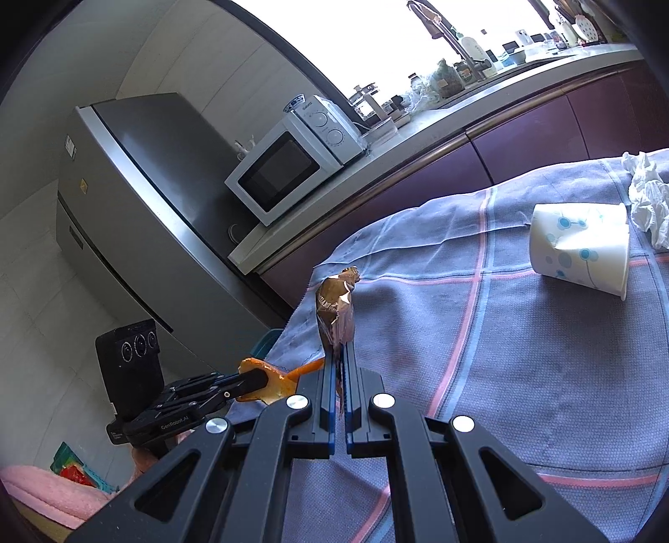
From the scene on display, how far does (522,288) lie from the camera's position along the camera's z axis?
16.4 cm

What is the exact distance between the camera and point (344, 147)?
2.314ft

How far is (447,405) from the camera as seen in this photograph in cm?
14.8

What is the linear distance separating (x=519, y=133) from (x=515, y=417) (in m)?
0.63

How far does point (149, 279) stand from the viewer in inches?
30.16

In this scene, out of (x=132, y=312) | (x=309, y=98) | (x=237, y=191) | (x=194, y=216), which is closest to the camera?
(x=309, y=98)

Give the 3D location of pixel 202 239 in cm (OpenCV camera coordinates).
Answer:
(-42.3, -15.6, 73.0)

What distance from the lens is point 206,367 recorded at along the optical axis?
1058 millimetres

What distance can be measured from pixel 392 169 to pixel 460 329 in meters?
0.47

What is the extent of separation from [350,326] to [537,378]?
0.407ft

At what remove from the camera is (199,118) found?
3.070 ft

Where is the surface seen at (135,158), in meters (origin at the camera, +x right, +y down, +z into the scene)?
(-0.679, -0.444, 0.585)

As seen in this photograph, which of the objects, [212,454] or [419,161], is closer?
[212,454]

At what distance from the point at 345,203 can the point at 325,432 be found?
60.3 cm

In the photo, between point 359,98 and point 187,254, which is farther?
point 359,98

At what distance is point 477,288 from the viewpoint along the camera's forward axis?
0.20 meters

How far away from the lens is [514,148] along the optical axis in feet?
1.42

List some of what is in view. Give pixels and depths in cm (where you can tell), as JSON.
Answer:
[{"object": "crumpled white tissue", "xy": [648, 196]}, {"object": "steel fridge", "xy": [138, 201], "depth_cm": 57.7}, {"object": "orange peel", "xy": [276, 382], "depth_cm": 21.9}]
